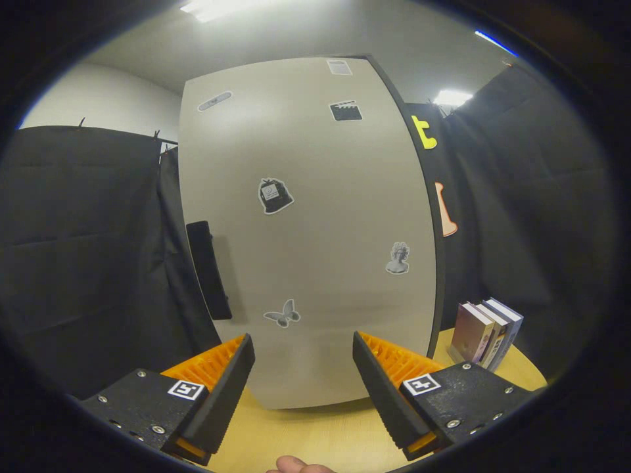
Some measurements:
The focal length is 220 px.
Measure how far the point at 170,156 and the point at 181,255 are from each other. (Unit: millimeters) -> Around 728 millimeters.
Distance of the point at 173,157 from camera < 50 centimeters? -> No.
